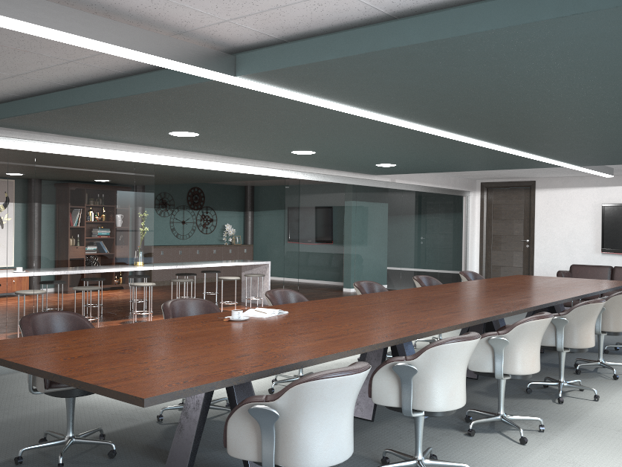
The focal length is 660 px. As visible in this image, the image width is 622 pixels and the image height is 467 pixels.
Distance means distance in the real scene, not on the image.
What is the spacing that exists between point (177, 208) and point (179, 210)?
0.05m

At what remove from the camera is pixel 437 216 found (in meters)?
11.4

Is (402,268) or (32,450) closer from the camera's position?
(32,450)

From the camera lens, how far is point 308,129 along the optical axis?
5.21 metres

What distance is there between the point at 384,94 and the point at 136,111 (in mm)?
1777

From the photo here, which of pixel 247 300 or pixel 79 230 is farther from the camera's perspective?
pixel 247 300

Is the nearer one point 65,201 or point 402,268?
point 65,201

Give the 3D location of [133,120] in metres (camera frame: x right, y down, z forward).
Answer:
(-1.32, -0.84, 4.91)

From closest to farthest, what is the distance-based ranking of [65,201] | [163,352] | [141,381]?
[141,381], [163,352], [65,201]

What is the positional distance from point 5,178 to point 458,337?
416 cm

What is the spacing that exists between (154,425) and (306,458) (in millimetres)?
2096

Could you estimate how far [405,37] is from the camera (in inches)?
109

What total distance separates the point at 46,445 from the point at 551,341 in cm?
350

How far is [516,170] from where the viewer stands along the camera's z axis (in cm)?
1030

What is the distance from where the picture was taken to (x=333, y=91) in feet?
12.2

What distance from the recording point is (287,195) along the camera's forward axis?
27.3 feet

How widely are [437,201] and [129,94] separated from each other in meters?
8.13

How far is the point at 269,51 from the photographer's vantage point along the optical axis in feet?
10.7

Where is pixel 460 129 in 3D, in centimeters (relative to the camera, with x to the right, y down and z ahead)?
(115, -80, 508)

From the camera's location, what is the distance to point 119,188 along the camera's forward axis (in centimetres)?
637

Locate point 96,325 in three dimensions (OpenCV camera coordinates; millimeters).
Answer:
(-2013, 863, 6211)

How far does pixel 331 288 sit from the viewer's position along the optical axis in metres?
9.06

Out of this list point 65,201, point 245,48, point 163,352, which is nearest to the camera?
point 163,352
